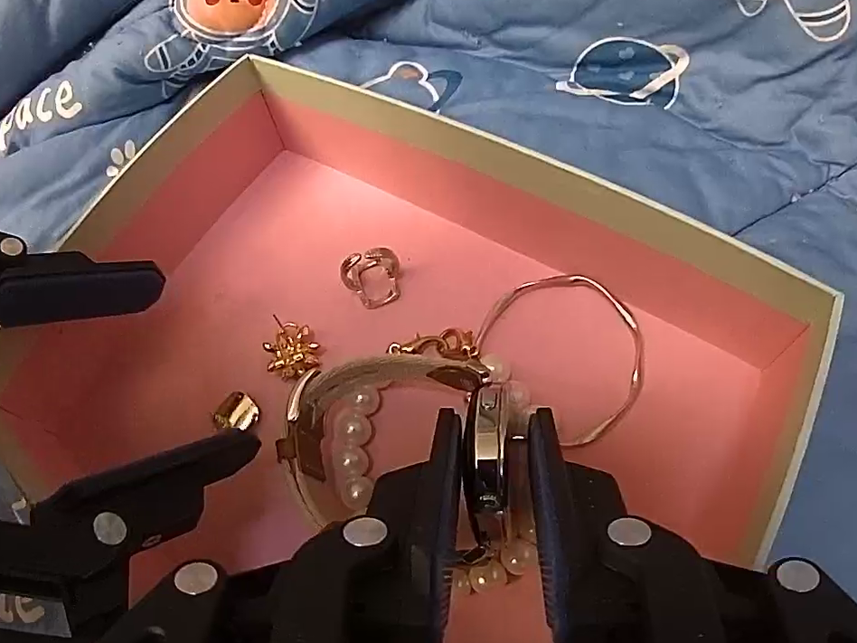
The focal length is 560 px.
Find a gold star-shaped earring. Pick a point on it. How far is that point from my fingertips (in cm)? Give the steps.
Where the fingertips would meet: at (495, 434), depth ≈ 12.9 cm
Gold star-shaped earring: at (294, 352), depth ≈ 16.1 cm
Forward = object depth − fingertip depth = 16.1 − 12.9 = 3.2 cm
Right of the fingertips ≈ -6.1 cm
Down from the fingertips ≈ -1.5 cm
Straight-line distance = √(forward² + right² + down²) = √(3.2² + (-6.1)² + (-1.5)²) = 7.0 cm
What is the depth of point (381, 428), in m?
0.15
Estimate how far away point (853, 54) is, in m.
0.17
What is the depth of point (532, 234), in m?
0.17
